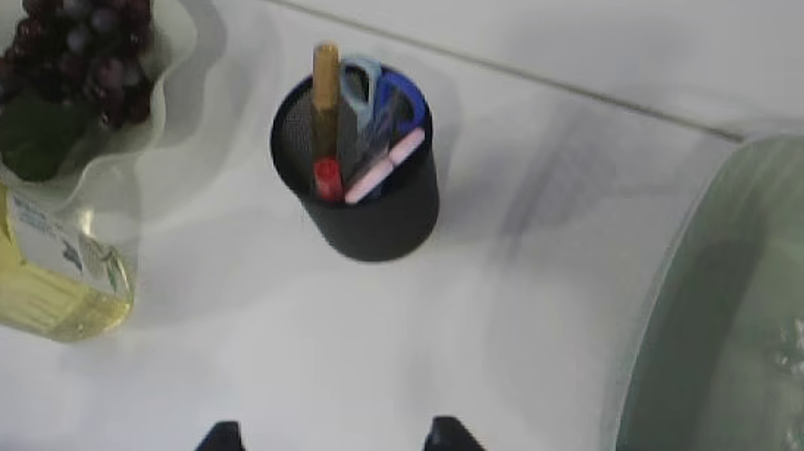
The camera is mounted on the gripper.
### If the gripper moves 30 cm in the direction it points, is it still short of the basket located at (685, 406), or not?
no

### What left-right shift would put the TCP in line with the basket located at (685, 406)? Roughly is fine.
right by 19 cm

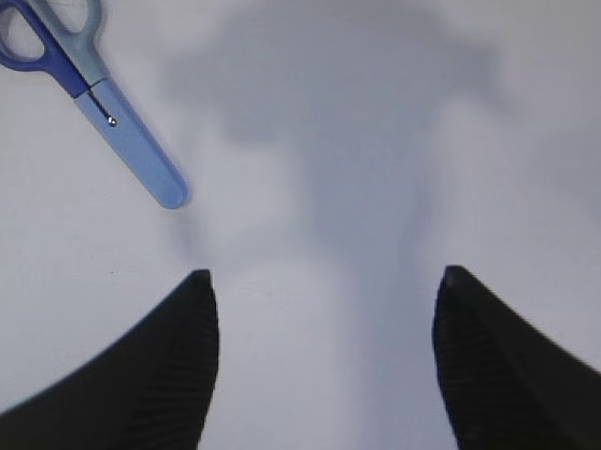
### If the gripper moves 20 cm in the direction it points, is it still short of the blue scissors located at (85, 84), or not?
no

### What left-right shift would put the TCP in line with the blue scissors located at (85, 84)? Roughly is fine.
left by 11 cm

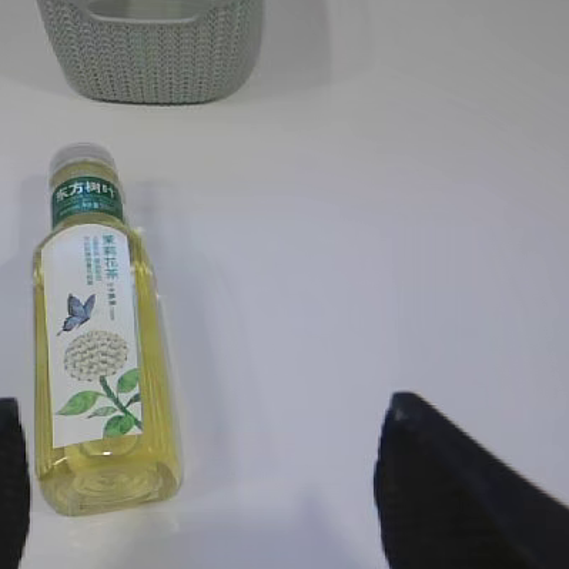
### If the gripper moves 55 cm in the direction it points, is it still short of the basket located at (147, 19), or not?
no

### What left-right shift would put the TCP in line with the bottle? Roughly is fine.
left by 4 cm

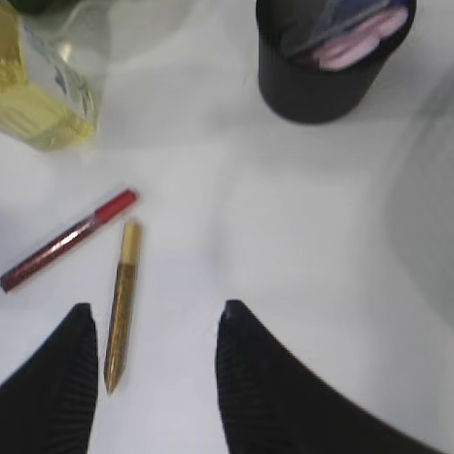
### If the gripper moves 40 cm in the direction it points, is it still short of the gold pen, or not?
no

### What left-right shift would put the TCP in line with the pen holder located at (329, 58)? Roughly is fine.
right by 10 cm

